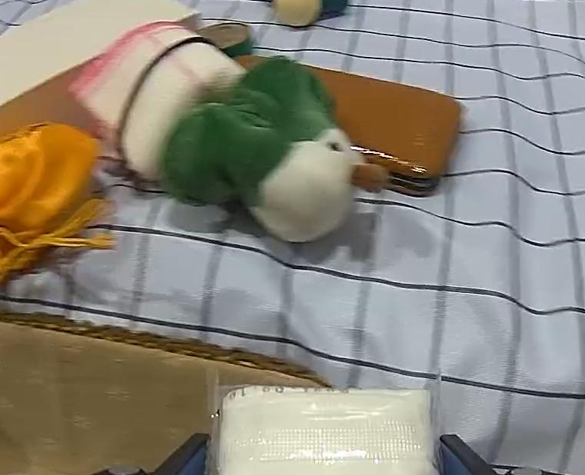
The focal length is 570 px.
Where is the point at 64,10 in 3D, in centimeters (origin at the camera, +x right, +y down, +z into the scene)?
(-15.6, -15.9, 35.2)

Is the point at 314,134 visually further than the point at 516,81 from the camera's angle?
No

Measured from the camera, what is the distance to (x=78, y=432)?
0.268m

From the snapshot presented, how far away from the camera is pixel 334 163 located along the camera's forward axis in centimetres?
23.2

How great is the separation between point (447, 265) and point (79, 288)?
17.2 cm

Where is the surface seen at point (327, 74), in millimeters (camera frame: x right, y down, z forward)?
(20, -98, 337)

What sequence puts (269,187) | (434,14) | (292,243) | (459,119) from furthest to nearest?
(434,14) > (459,119) > (292,243) > (269,187)

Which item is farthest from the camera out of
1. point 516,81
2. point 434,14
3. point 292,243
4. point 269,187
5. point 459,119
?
point 434,14

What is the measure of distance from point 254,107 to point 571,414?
192mm

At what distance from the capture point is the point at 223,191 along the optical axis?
248 millimetres

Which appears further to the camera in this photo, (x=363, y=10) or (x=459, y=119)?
(x=363, y=10)

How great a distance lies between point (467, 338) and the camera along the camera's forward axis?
0.782 feet

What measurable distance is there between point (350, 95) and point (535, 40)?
19.5cm

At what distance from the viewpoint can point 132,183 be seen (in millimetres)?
305

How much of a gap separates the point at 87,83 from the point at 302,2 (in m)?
0.193

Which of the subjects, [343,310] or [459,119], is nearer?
[343,310]

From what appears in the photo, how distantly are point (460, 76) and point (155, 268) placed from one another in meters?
0.243

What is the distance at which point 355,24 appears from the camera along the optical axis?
42.8 centimetres

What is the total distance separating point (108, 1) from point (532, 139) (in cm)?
29.1

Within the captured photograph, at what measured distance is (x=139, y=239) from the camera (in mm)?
264

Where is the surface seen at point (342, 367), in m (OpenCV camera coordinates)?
(0.021, 0.056, 0.243)

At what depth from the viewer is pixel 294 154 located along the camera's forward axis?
0.231 m

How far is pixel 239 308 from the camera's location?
0.249 m
